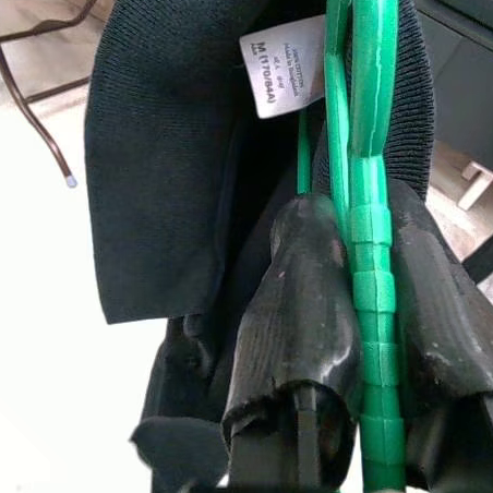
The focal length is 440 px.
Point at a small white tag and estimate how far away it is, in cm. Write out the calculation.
Pixel: (283, 56)
Edge pixels: (280, 25), (302, 107)
Size in pixels = sqrt((302 - 280)^2 + (107 - 25)^2) = 85 px
Actual size: about 2.2 cm
Distance = focal length * actual size / size in pixels = 440 * 2.2 / 85 = 11.4 cm
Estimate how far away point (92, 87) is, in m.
0.122
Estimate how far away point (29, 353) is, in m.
0.772
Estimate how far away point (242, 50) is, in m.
0.123
